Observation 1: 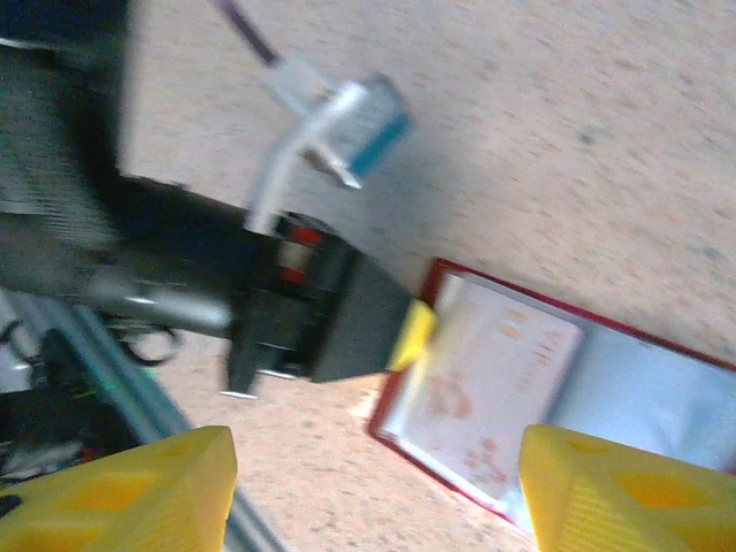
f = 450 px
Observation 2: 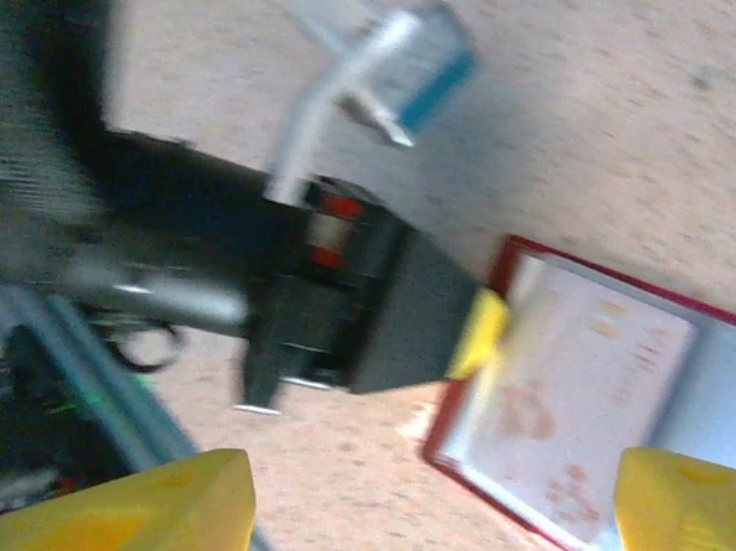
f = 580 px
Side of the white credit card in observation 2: right.
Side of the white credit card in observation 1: right.
